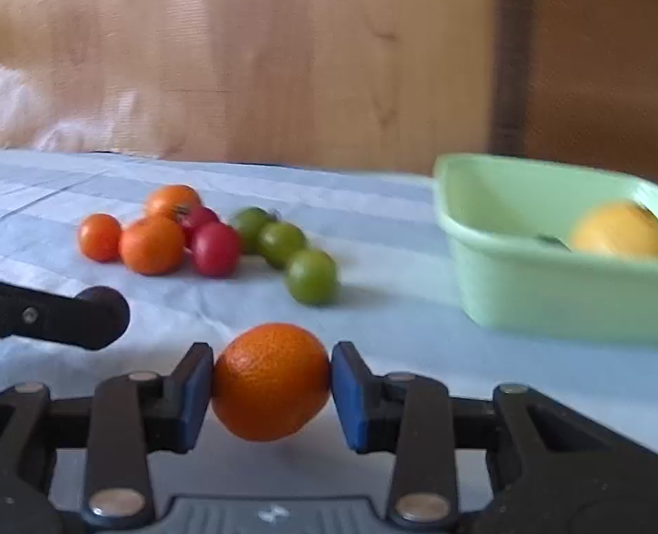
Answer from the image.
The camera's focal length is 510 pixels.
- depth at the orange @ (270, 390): 5 in
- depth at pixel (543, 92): 17 in
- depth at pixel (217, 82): 21 in
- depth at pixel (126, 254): 11 in
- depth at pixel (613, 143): 17 in
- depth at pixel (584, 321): 9 in
